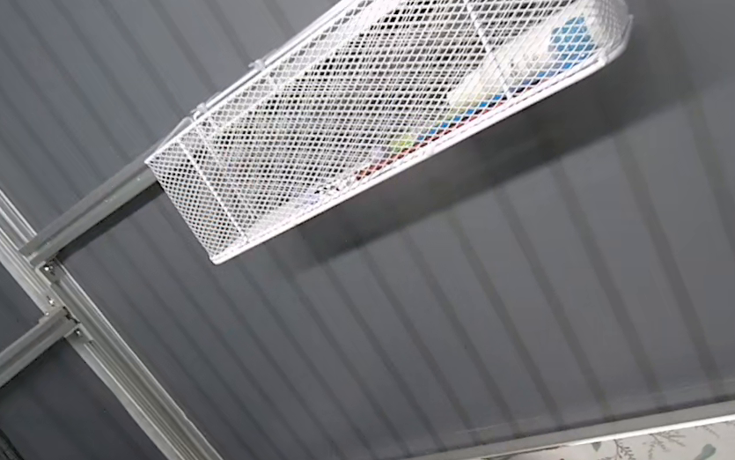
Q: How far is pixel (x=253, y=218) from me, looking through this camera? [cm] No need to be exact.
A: 52 cm
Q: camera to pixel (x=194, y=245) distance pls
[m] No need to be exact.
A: 0.76 m
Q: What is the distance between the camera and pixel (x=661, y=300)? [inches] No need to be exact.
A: 21 in
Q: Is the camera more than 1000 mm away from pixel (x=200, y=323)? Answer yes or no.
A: no
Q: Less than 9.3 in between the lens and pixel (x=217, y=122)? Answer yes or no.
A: no
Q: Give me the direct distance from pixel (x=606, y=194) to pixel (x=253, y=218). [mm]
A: 310 mm
